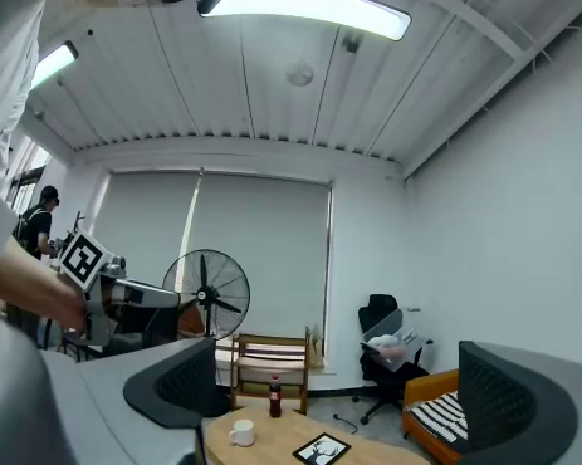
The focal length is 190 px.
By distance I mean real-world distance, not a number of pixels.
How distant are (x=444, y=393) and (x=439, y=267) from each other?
120.6cm

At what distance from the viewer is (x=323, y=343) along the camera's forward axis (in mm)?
1807

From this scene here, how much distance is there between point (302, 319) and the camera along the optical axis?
194.6cm

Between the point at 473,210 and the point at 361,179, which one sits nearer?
the point at 473,210

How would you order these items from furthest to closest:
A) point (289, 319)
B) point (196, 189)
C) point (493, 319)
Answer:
point (196, 189) → point (289, 319) → point (493, 319)

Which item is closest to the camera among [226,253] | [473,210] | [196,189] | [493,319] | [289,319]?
[493,319]

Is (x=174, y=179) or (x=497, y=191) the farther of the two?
(x=174, y=179)

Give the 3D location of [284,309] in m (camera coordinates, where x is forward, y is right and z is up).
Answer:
(1.986, -0.087, -0.834)

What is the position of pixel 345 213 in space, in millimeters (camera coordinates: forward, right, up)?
(2174, 624, 237)

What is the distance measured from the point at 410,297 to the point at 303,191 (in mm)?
1859

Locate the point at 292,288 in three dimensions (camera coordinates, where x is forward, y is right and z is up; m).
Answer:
(2.066, 0.003, -0.617)

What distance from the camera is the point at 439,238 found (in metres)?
1.610

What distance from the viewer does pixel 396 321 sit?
165.8 cm

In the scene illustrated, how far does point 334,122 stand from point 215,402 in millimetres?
3031

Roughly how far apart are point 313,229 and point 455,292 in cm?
168.1

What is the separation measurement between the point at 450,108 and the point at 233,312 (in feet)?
9.066

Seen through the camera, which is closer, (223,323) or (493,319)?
(493,319)

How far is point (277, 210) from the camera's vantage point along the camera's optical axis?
2.380 meters

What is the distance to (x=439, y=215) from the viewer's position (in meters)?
1.653

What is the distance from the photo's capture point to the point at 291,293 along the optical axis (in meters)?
2.048

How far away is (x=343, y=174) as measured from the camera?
2.333m

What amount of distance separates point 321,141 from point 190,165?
5.618ft

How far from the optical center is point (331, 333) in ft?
5.748
